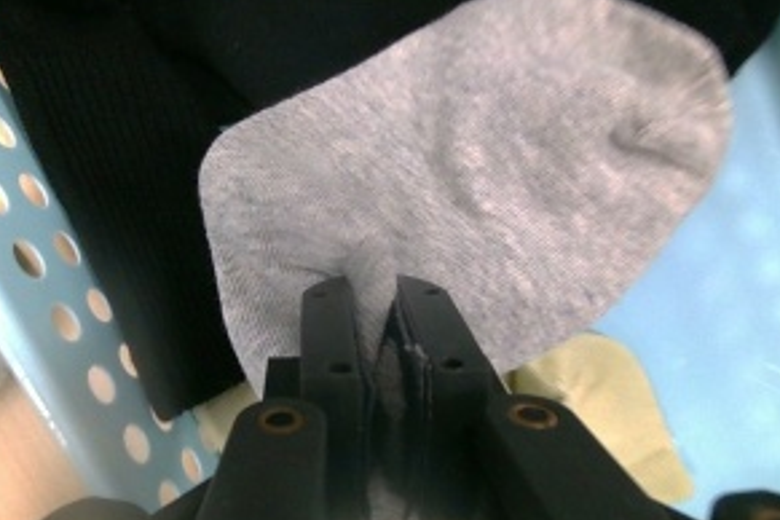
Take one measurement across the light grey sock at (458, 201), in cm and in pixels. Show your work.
Actual size: about 13.4 cm
Endpoints: (226, 324), (720, 65)
Size in the image = sqrt((720 - 226)^2 + (324 - 65)^2) = 558 px
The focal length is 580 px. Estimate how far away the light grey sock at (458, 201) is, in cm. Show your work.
Distance from the camera = focal length * actual size / size in the image = 580 * 13.4 / 558 = 13.9 cm
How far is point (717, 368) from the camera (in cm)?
18.7
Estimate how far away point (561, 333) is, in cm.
14.9
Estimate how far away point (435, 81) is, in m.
0.150
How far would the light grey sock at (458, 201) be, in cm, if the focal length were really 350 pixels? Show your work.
Distance from the camera = focal length * actual size / size in the image = 350 * 13.4 / 558 = 8.4 cm
